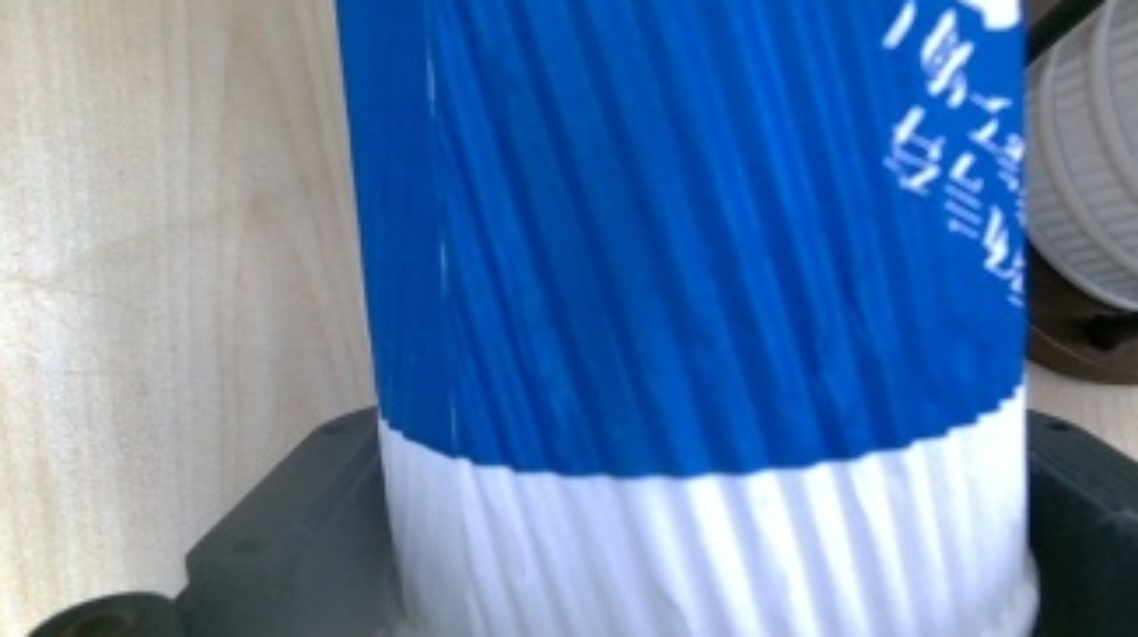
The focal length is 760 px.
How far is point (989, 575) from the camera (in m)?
0.068
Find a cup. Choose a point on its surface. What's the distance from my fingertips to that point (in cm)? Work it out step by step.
Where the fingertips would meet: at (674, 445), depth ≈ 11.2 cm
Cup: at (698, 334), depth ≈ 5.5 cm
Forward = object depth − fingertip depth = 5.5 − 11.2 = -5.7 cm
Right of the fingertips ≈ -0.3 cm
Down from the fingertips ≈ -1.1 cm
Straight-line distance = √(forward² + right² + down²) = √((-5.7)² + (-0.3)² + (-1.1)²) = 5.8 cm
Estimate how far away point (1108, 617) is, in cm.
7.1
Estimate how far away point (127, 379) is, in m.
0.159
